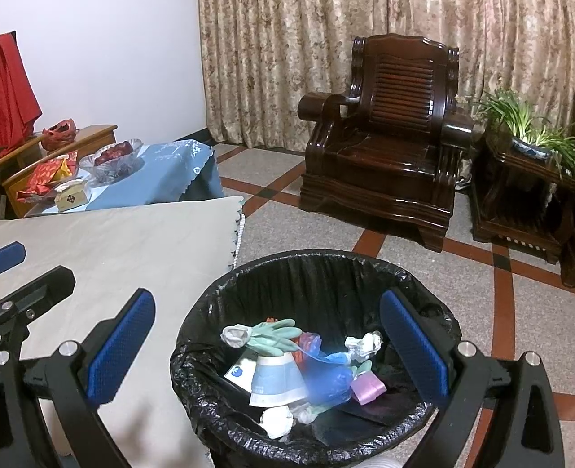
In the depth comparison of the point at (363, 404) and the point at (144, 169), the closer one is the point at (363, 404).
In the depth comparison of the point at (285, 107) and the point at (429, 373), the closer one is the point at (429, 373).
In the depth comparison of the point at (471, 80) and the point at (183, 366), the closer one is the point at (183, 366).
The segment joining the point at (285, 107) and the point at (183, 366) has a length of 2214 mm.
The camera sees the point at (406, 334) at a depth of 92 mm.
The segment joining the point at (471, 80) and the point at (363, 404) has a length of 1854 mm.
The direct distance between the point at (429, 373) and the point at (406, 334) works out to 21 mm.
